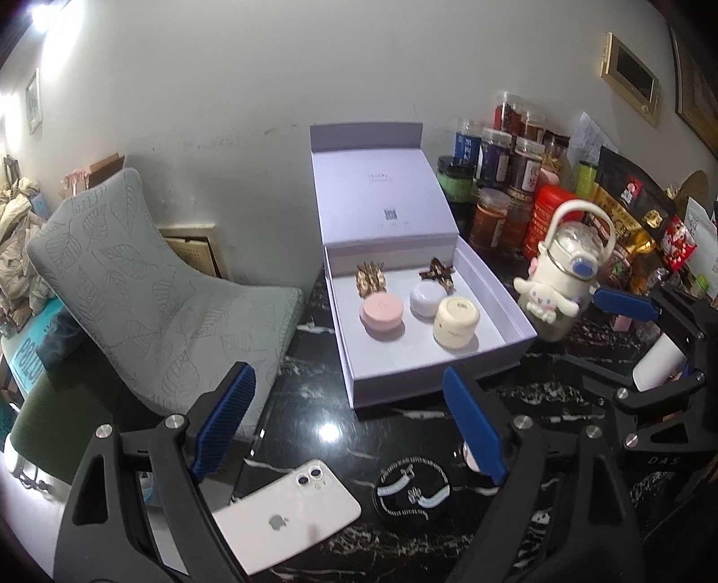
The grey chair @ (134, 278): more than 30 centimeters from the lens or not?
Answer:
yes
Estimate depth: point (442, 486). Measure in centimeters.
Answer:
17.8 centimeters
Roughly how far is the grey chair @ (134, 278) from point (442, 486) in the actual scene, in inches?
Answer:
30.9 inches
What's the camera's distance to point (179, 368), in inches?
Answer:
23.1 inches
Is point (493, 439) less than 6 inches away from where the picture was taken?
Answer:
yes
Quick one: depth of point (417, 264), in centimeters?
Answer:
44.8 centimeters
